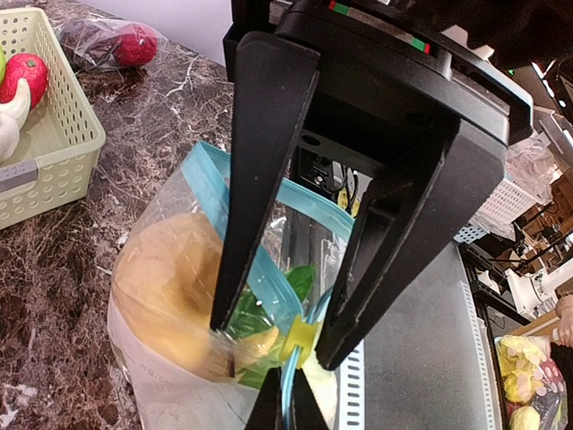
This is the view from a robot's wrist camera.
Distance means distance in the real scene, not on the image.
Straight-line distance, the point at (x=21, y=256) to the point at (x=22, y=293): 0.033 m.
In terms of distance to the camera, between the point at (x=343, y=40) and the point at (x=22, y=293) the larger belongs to the point at (x=22, y=293).
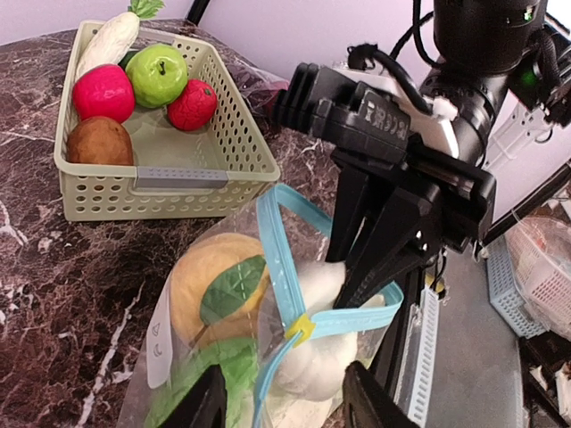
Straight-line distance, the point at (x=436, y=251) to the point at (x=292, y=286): 0.098 m.
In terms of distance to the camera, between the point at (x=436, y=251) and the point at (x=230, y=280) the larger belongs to the point at (x=436, y=251).
